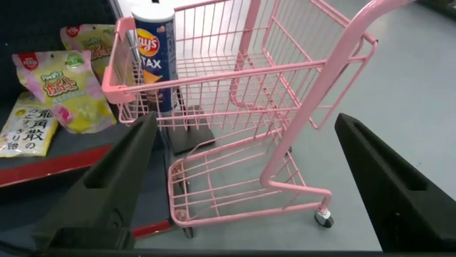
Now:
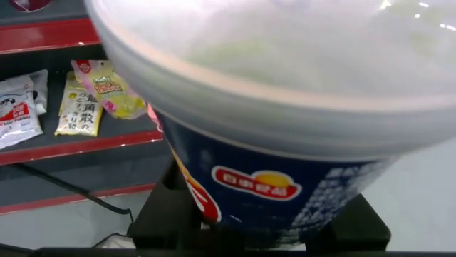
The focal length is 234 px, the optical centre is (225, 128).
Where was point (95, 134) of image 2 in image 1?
[43, 154]
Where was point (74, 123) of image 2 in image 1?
[15, 143]
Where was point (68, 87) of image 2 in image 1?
[17, 105]
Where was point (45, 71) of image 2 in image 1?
out of view
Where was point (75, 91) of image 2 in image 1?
[25, 108]
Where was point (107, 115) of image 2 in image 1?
[62, 131]
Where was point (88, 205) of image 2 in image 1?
out of view
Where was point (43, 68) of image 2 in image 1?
out of view
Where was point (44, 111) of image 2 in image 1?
out of view
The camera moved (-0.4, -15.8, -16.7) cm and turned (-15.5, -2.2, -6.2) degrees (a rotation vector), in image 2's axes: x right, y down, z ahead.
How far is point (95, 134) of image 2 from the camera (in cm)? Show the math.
Match in image 1: (43, 154)
Lens distortion: small
Without the rotation = (43, 154) rotated by (15.5, 2.2, 6.2) degrees = (56, 71)
Parallax in y = 71 − 134 = -63 px
Pixels from centre = 71 − 128 = -57 px
Depth = (focal length × move down − pixels from centre × move ahead) / parallax = (234 × (-15.8) − (-57) × (-16.7)) / (-63) = (-3697.2 − 951.9) / (-63) = -4649.1 / (-63) = 73.8 cm
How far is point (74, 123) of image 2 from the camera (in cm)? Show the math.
Match in image 1: (15, 143)
Lens distortion: small
Without the rotation = (15, 143) rotated by (15.5, 2.2, 6.2) degrees = (27, 57)
Parallax in y = 57 − 123 = -66 px
Pixels from centre = 57 − 128 = -71 px
Depth = (focal length × move down − pixels from centre × move ahead) / parallax = (234 × (-15.8) − (-71) × (-16.7)) / (-66) = (-3697.2 − 1185.7) / (-66) = -4882.9 / (-66) = 74.0 cm
